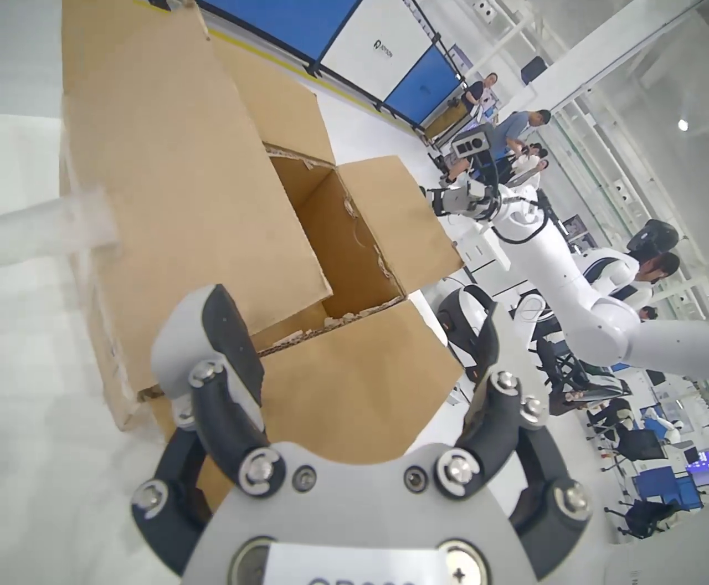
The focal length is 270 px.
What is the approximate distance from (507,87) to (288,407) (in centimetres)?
674.7

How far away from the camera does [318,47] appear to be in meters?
2.43

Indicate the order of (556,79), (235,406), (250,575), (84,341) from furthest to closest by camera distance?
(556,79)
(84,341)
(235,406)
(250,575)

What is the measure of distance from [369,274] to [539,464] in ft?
1.13

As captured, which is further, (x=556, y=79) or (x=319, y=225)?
(x=556, y=79)

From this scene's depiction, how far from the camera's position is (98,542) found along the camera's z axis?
0.19 m

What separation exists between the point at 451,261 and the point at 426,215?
0.293 ft

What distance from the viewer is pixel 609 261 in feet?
4.63

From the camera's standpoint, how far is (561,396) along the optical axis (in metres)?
2.23

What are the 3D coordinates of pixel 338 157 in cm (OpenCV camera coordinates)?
(-19.5, -115.3, 222.9)

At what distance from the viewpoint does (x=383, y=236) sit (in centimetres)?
39.8

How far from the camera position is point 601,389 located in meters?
2.06

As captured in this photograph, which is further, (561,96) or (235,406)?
(561,96)

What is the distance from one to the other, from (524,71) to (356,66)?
3.83 metres

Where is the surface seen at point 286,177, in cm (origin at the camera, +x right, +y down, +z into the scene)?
(-10.6, -16.2, 36.9)

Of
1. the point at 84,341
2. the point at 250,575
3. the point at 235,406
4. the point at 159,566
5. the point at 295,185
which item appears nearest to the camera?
the point at 250,575

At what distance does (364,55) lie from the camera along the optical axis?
2772 mm

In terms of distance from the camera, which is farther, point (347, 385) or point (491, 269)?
point (491, 269)

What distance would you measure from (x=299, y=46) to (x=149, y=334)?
3.21 m

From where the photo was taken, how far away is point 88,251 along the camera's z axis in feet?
0.48

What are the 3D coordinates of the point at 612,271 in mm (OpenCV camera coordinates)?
(1348, -112, 1355)

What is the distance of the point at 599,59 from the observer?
3603 mm

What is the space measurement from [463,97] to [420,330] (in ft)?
17.12
